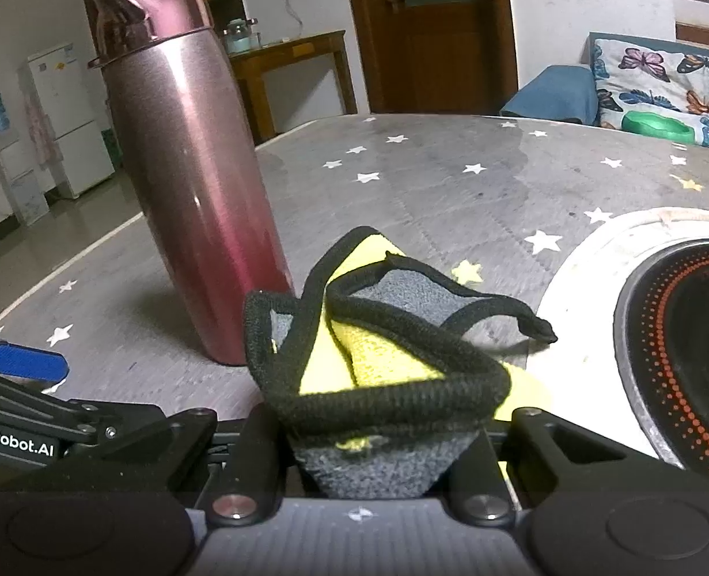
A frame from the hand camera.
The distance from the tall pink metal flask seen at (192,190) to pixel (52,103) is 416.0 cm.
Looking through the camera, the tall pink metal flask seen at (192,190) is about 16.6 cm away.
Pixel (408,131) has a depth from the camera of 50.5 cm.
The camera's distance to pixel (4,139) is greater than its distance to pixel (559,294) by 261.7 cm.
Pixel (613,6) sits 134.0 cm from the camera.
Ranking pixel (227,401) and pixel (52,103) by depth, the farther comes out as pixel (52,103).
Pixel (621,105) has a depth from the camera of 132.5 cm.
